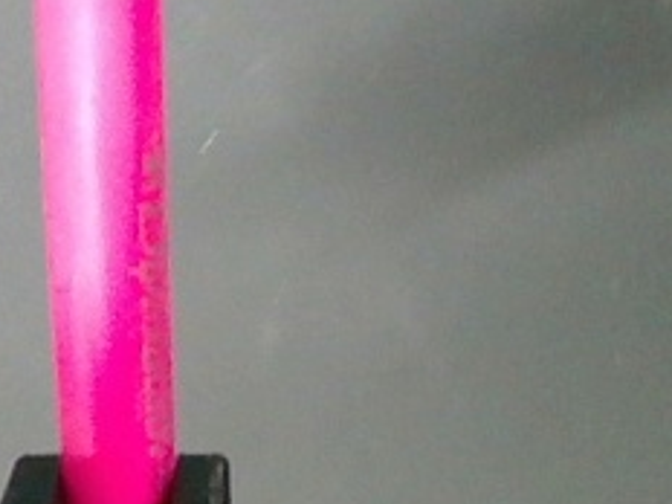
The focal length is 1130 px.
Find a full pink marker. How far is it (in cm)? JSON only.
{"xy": [97, 163], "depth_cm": 13.7}
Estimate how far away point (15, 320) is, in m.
0.367
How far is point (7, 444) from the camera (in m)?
0.387
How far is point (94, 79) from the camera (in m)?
0.135
